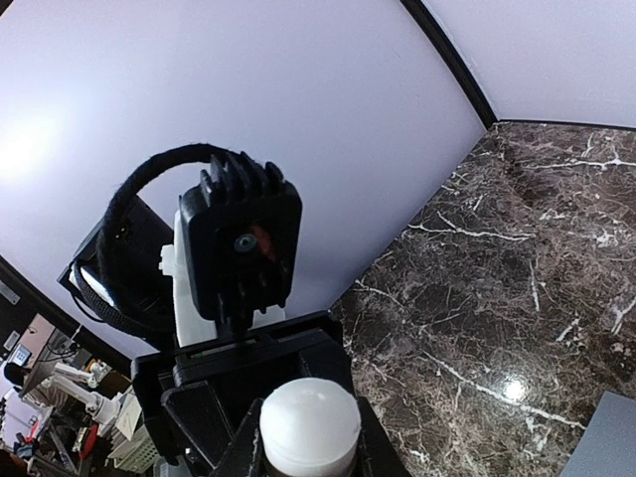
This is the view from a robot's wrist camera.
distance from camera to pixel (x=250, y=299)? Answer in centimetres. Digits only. 13.1
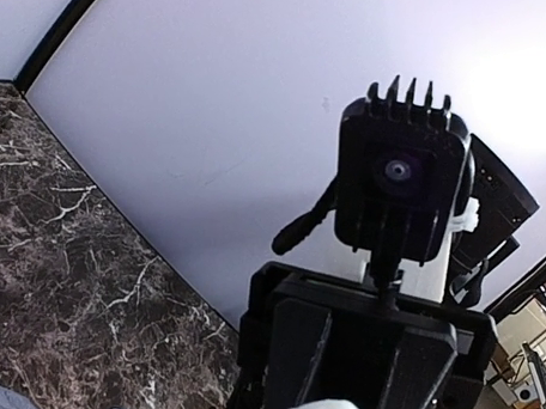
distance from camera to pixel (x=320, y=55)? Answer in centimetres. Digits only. 68.0
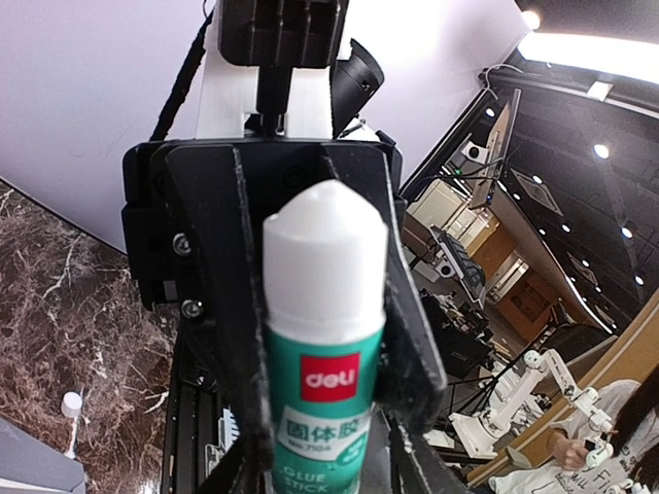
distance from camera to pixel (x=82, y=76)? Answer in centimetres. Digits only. 49.6
